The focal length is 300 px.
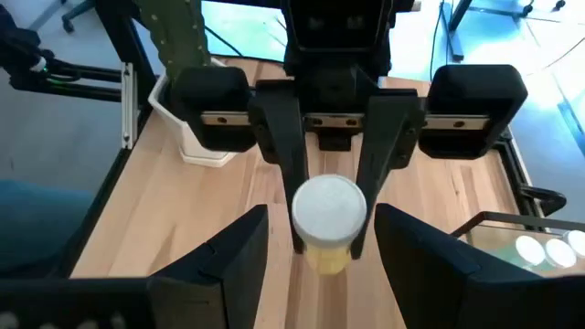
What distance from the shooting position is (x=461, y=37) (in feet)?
7.783

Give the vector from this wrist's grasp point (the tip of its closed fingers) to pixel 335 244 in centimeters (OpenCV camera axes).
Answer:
(0.3, 0.9, -0.7)

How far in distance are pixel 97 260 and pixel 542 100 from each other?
265.6cm

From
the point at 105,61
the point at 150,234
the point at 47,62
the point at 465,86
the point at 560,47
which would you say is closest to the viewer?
the point at 465,86

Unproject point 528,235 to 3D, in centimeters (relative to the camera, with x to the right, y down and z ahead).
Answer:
(23.9, 7.3, 30.4)

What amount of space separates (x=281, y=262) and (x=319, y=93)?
1.140ft

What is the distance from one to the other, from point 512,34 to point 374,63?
3.072 metres

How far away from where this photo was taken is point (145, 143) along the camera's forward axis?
1.810ft

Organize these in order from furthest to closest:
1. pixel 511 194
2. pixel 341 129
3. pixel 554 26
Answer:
pixel 554 26 → pixel 511 194 → pixel 341 129

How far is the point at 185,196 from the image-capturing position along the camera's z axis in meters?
0.501

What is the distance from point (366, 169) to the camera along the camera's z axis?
153 millimetres

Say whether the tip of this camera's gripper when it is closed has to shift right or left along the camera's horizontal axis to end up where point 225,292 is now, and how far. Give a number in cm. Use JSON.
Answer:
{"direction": "left", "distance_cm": 2.5}

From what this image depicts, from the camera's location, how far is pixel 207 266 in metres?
0.062

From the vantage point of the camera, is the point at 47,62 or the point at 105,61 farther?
the point at 105,61

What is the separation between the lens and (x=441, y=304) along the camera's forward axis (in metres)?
0.067

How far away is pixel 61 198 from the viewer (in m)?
0.668

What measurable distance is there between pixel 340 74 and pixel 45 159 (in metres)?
1.772

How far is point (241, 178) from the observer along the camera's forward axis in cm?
52.9

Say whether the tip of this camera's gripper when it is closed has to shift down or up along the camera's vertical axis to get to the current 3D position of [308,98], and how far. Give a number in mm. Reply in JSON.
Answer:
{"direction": "up", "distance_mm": 57}

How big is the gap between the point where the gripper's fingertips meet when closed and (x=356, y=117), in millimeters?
78

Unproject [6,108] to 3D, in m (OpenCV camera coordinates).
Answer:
(-1.552, -0.301, 1.565)

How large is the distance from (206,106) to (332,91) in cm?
7.3

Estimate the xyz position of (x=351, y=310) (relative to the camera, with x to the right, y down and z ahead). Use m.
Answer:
(0.078, 0.211, 0.427)

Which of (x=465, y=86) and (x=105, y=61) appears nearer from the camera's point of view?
(x=465, y=86)

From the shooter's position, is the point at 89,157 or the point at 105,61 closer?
the point at 89,157

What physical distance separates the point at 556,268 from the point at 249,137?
0.329 meters

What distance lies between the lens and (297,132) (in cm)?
15.6
